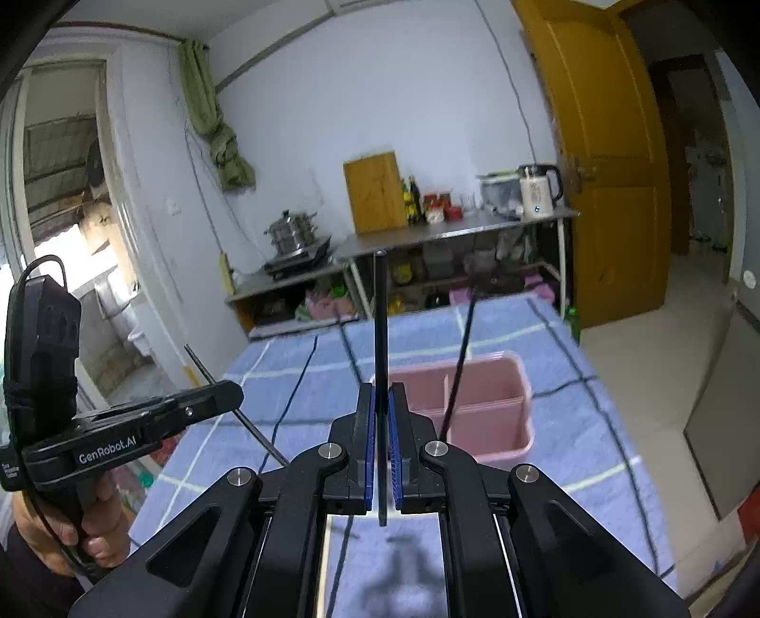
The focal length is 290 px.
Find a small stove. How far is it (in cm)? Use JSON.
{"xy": [302, 260], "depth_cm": 135.1}
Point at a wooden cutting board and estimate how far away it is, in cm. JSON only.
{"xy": [373, 181], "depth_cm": 150.2}
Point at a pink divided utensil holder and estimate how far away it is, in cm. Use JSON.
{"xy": [492, 426], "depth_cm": 24.9}
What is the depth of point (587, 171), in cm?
100.8
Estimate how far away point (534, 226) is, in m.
1.45
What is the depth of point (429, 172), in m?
1.48
